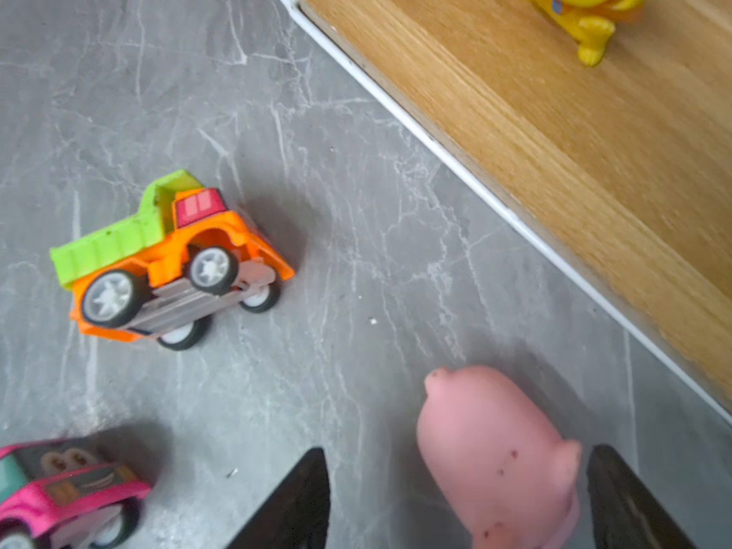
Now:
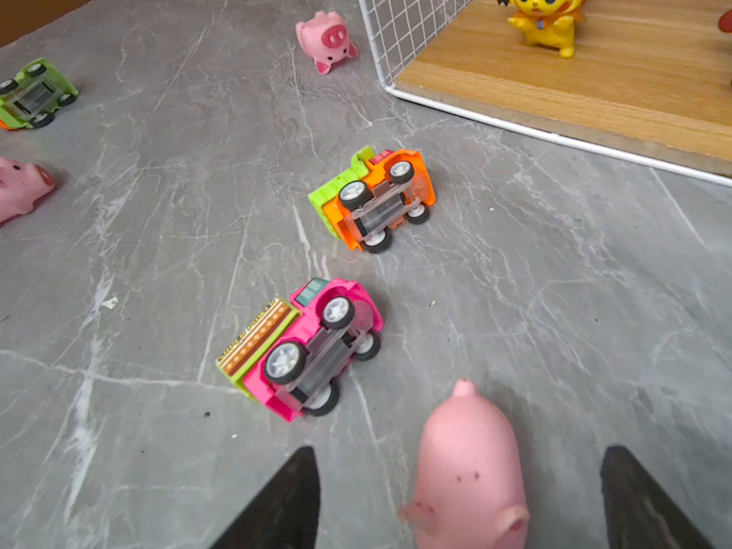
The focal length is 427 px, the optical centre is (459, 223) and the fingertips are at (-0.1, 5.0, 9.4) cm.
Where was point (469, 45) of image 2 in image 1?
out of view
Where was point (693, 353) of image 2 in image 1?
out of view
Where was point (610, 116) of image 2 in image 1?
[601, 232]
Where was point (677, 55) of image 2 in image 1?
out of view
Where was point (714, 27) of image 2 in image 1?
out of view
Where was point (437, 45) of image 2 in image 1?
out of view
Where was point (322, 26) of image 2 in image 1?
out of view
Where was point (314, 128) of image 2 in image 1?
[150, 31]
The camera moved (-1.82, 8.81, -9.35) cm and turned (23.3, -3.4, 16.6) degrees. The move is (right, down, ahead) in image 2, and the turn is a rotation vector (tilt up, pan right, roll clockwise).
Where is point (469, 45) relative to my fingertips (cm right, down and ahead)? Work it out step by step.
In image 1: out of view, so can't triangulate
Estimated depth ≈ 27.0 cm
Right of the camera ≈ 0.6 cm
Down from the camera ≈ -10.5 cm
Offset = (right, down, depth) - fingertips = (0.6, -10.5, 27.0) - (-0.1, 5.0, 9.4) = (0.7, -15.5, 17.6) cm
Between the fingers? no
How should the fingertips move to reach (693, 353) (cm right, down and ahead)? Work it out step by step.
In image 1: out of view, so can't triangulate
Estimated depth ≈ 14.9 cm
Right of the camera ≈ 8.2 cm
Down from the camera ≈ 4.3 cm
Offset = (right, down, depth) - fingertips = (8.2, 4.3, 14.9) - (-0.1, 5.0, 9.4) = (8.3, -0.7, 5.5) cm
Between the fingers? no
